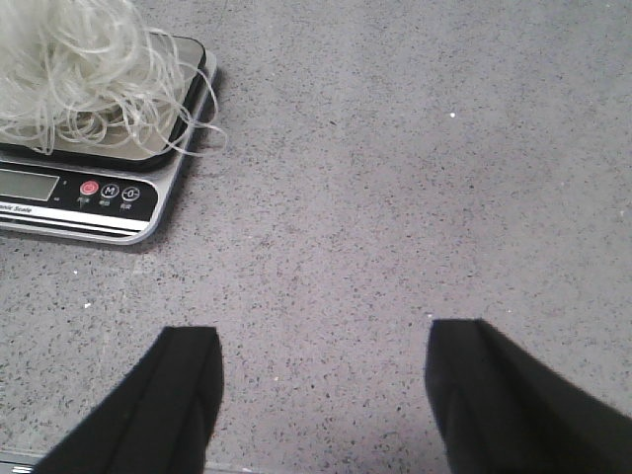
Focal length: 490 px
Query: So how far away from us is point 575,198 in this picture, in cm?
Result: approximately 38.3 centimetres
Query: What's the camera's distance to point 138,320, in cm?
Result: approximately 30.8 centimetres
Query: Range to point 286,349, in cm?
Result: approximately 30.2 centimetres
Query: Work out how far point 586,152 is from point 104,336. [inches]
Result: approximately 15.6 inches
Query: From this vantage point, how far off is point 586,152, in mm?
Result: approximately 412 millimetres
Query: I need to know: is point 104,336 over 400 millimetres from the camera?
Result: no
